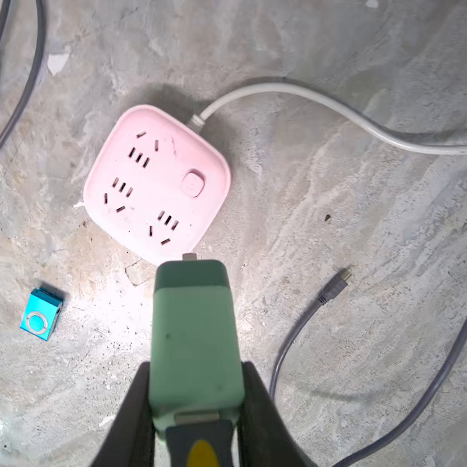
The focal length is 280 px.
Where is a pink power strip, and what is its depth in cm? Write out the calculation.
Pixel: (159, 178)
Edge pixels: (119, 242), (191, 130)
Span in pixels = sqrt((191 - 119)**2 + (242 - 130)**2) = 133 px
Actual span ~ 10.0 cm
Distance = focal length * actual span / span in pixels = 280 * 10.0 / 133 = 21.1 cm
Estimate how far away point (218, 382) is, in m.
0.08
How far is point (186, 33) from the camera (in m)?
0.23
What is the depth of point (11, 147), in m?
0.26
